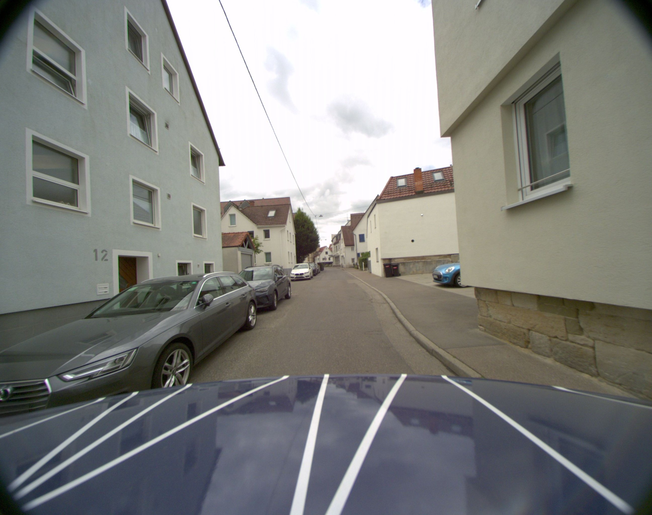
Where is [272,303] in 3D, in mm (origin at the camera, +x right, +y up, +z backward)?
(-1722, -1370, -7246)

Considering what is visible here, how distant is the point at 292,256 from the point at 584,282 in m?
26.8

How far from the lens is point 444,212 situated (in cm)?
1583

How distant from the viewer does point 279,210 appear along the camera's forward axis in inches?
1079

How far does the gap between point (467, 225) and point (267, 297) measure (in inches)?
217

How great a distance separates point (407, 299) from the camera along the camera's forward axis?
8.58 metres

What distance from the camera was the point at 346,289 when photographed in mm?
12979

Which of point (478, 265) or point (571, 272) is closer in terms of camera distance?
point (571, 272)

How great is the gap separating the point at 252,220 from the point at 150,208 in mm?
18433

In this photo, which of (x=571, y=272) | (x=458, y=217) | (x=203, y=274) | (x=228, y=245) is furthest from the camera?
(x=228, y=245)

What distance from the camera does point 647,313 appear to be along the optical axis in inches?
71.8

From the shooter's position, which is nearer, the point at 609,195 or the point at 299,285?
the point at 609,195

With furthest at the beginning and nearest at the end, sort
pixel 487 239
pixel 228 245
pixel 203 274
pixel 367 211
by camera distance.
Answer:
pixel 367 211 → pixel 228 245 → pixel 203 274 → pixel 487 239

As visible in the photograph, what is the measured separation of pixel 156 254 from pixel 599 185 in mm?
10241

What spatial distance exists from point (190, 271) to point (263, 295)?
4.72 meters

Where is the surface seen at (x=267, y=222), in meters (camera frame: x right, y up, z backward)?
(-6.72, 4.24, -25.67)

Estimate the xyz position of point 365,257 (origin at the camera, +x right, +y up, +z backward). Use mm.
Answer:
(5437, 387, -32195)

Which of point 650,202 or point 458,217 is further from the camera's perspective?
point 458,217

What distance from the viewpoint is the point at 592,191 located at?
2151 millimetres

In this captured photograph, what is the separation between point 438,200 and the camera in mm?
15841

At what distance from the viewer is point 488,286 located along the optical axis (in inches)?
143

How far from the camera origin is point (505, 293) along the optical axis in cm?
327

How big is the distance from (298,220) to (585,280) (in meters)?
36.9
